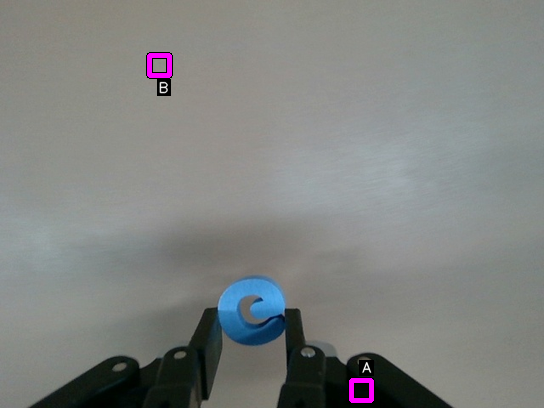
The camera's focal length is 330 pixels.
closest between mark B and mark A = mark A
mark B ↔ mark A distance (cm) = 22
